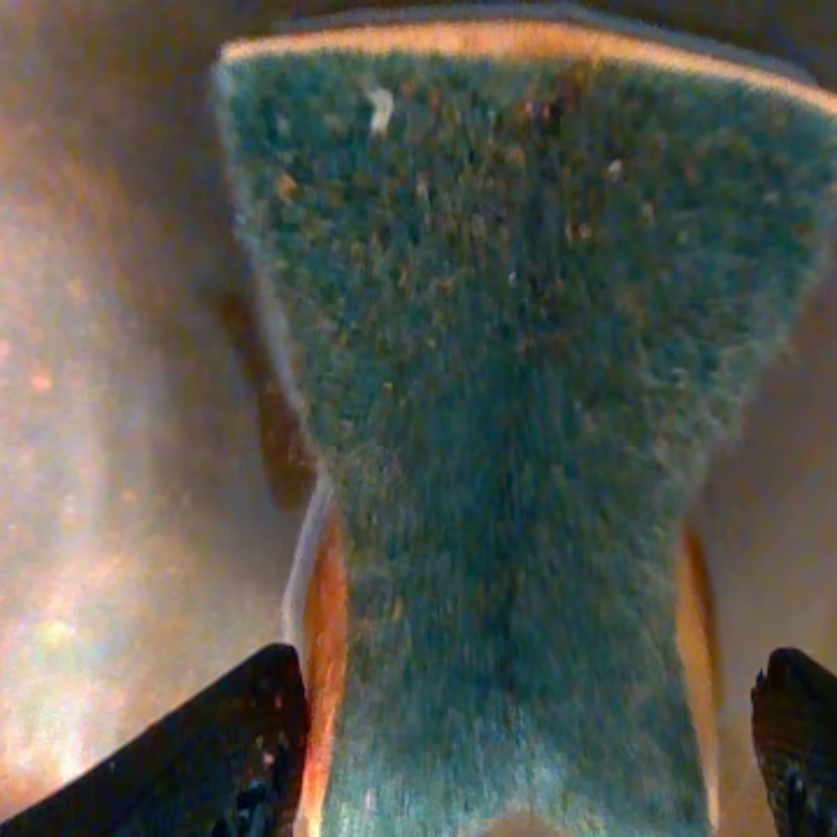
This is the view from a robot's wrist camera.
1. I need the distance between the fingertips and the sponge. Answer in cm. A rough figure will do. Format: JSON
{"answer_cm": 6}
